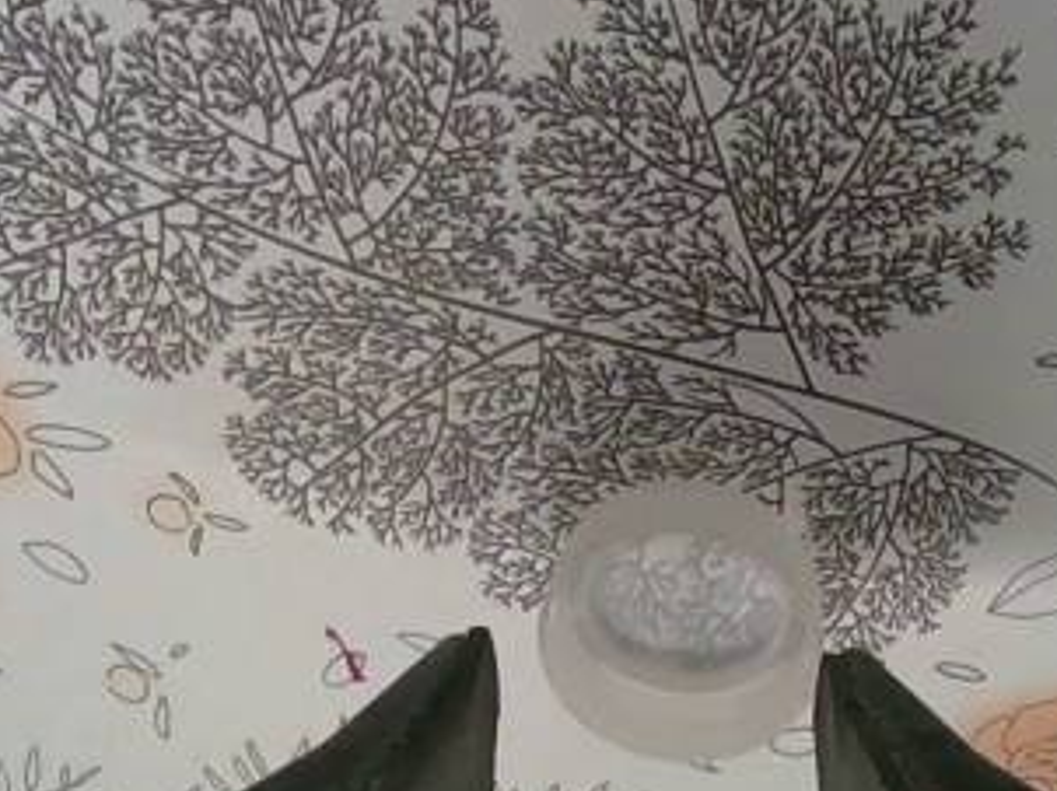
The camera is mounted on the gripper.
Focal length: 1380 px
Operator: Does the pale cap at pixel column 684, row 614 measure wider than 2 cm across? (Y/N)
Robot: Y.
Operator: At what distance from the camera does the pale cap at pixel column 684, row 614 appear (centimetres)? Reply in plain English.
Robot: 16.9 cm from the camera.
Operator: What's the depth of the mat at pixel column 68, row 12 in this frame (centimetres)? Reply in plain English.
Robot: Around 14.0 cm.
